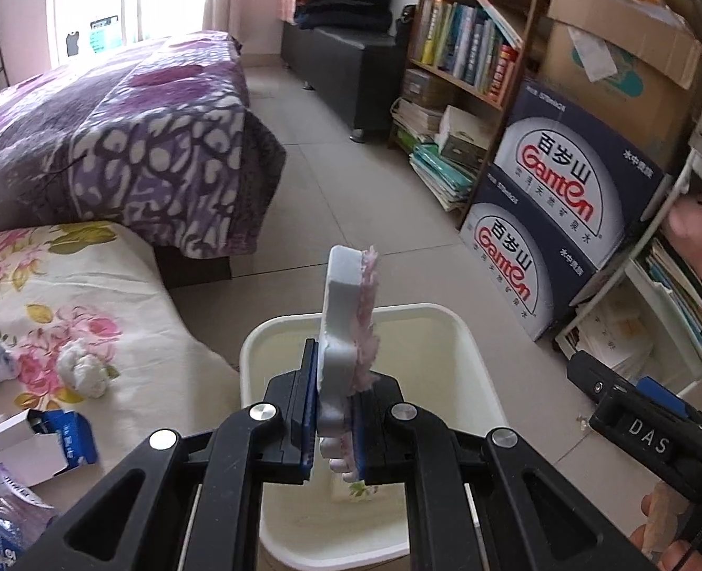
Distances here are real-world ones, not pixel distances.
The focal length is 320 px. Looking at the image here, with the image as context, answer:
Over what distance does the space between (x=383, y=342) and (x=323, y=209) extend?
57.4 centimetres

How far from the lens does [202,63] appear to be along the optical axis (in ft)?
1.959

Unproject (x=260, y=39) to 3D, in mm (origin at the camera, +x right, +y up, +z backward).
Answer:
(-619, 1736, -1745)

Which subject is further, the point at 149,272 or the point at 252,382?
the point at 149,272

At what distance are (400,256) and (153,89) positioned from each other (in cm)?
66.3

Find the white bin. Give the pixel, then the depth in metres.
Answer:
(466, 342), 0.313 metres

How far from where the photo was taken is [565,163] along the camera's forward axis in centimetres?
50.2

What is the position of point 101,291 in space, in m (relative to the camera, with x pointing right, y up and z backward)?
(-0.277, -0.010, -0.284)

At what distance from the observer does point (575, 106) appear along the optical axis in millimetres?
432

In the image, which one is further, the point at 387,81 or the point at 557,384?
the point at 387,81

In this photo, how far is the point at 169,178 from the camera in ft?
1.266

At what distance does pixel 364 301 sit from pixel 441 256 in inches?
29.71

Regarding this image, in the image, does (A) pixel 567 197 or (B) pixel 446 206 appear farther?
(B) pixel 446 206

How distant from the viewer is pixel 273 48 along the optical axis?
6.034 ft

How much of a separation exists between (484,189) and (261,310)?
1.925ft

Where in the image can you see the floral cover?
[77, 280]

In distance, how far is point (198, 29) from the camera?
152.8cm

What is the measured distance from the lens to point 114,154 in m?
0.347

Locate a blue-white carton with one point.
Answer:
(50, 442)

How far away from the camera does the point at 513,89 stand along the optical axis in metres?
0.561
